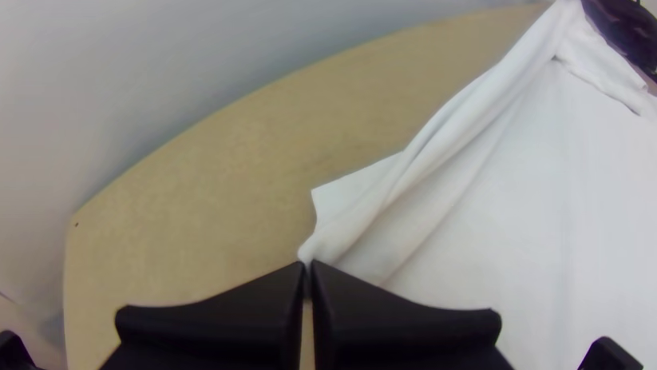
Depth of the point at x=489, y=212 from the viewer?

~160 millimetres

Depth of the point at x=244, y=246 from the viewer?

~183 millimetres

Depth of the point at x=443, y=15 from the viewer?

~388 millimetres

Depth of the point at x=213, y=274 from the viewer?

~174 millimetres

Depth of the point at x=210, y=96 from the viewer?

~306 millimetres

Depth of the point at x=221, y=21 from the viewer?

~255 millimetres

